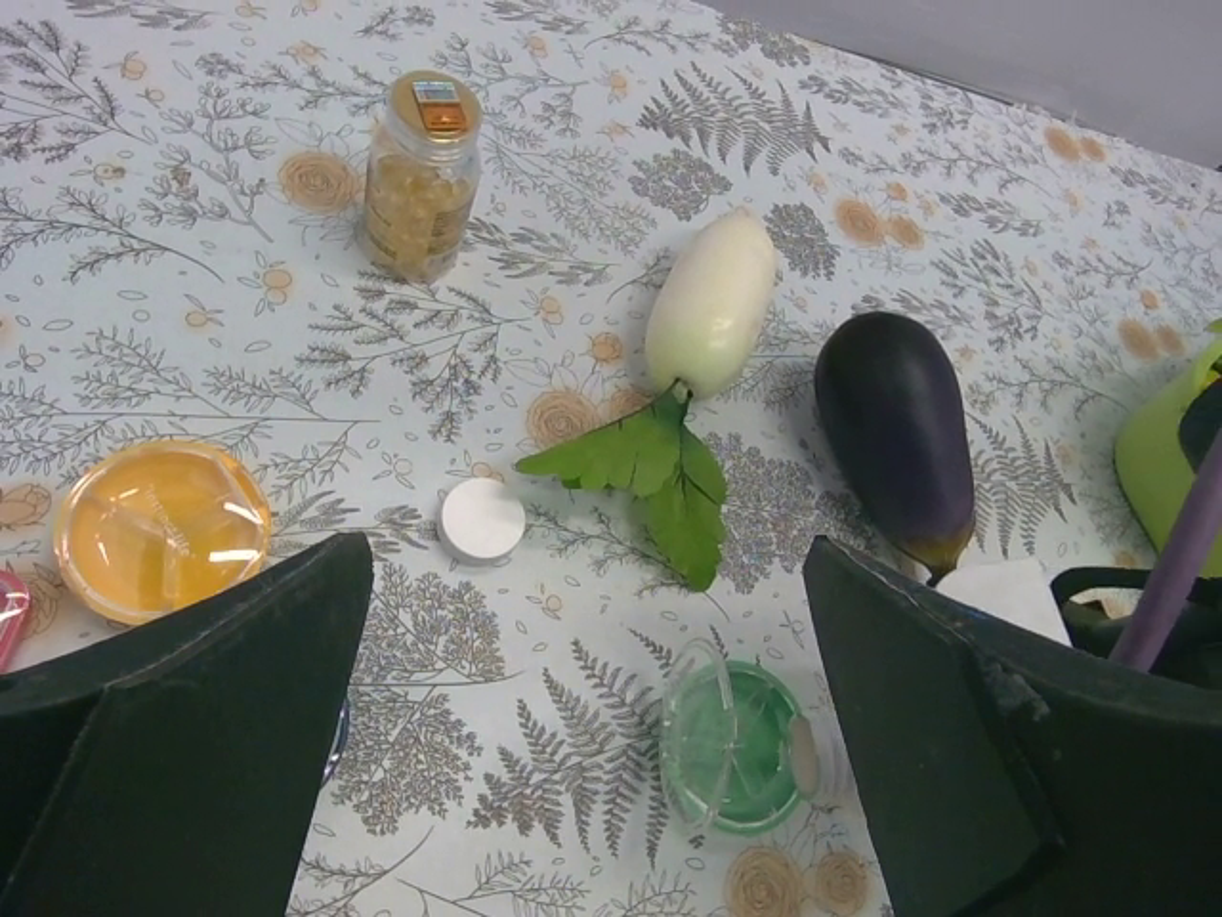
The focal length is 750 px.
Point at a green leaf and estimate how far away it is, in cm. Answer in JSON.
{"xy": [631, 453], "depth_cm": 35.1}
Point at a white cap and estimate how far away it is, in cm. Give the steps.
Pixel: (482, 526)
Endpoints: (440, 521), (526, 521)
Span in pixels = 526 − 440 = 86 px
Physical span ≈ 3.9 cm
Distance = focal length × physical span ÷ span in pixels = 750 × 3.9 ÷ 86 = 34.0 cm
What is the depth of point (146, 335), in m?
0.331
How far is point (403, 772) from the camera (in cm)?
30.0
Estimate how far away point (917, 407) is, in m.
0.381
